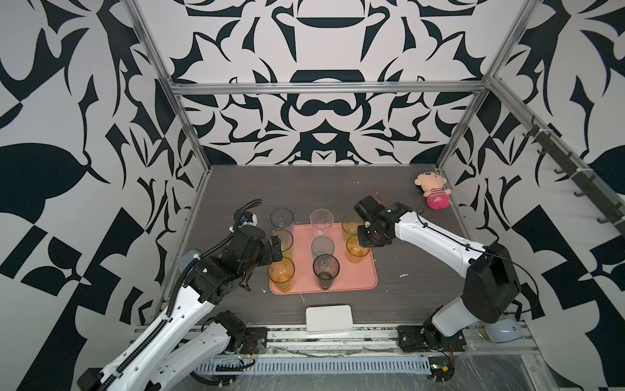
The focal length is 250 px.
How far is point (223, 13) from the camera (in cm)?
78.1
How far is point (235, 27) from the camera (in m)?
0.811
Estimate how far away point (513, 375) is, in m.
0.706
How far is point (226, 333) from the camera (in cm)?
63.0
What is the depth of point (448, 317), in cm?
59.5
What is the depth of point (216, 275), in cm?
47.9
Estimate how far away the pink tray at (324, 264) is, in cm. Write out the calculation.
Physical size: about 20.9 cm
Edges: (324, 233), (324, 294)
Size in the image = 294 - 233 = 61 px
Distance from the camera = focal length * physical size / size in the image = 250 * 20.9 / 61 = 85.7 cm
